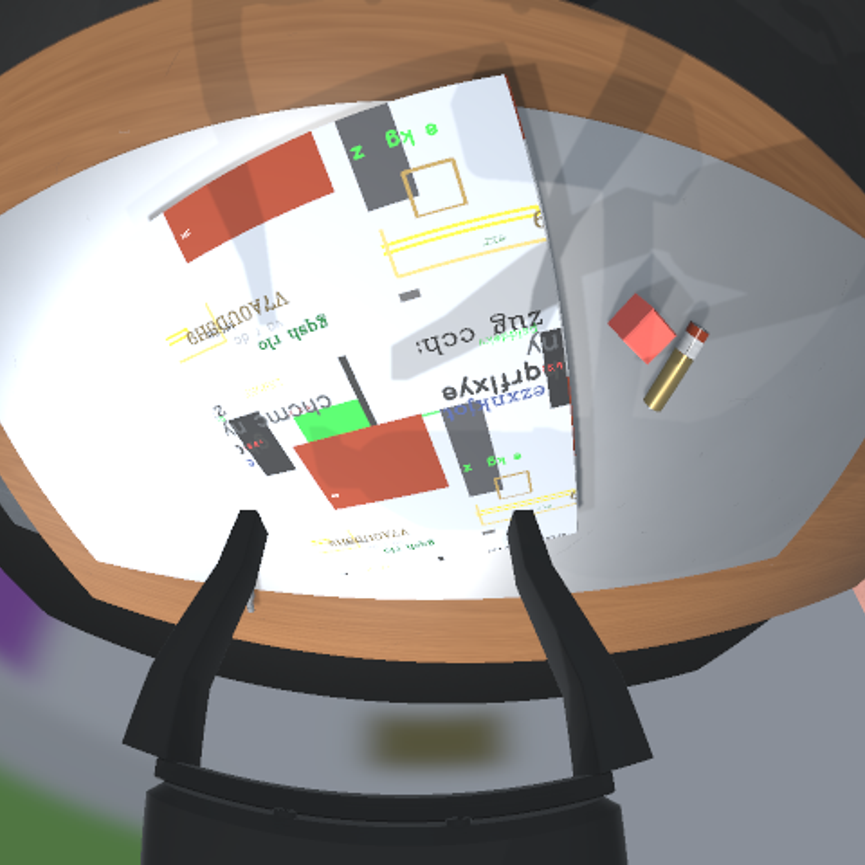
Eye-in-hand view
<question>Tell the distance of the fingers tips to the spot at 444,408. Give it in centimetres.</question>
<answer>approx. 5.6 cm</answer>
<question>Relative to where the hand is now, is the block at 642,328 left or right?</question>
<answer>right</answer>
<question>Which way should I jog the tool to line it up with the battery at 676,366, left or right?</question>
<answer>right</answer>
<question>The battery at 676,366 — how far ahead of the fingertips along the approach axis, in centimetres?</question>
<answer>approx. 5.4 cm</answer>
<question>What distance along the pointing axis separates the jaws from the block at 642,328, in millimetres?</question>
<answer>approx. 47 mm</answer>
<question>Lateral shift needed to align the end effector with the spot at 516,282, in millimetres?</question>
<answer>45 mm to the right</answer>
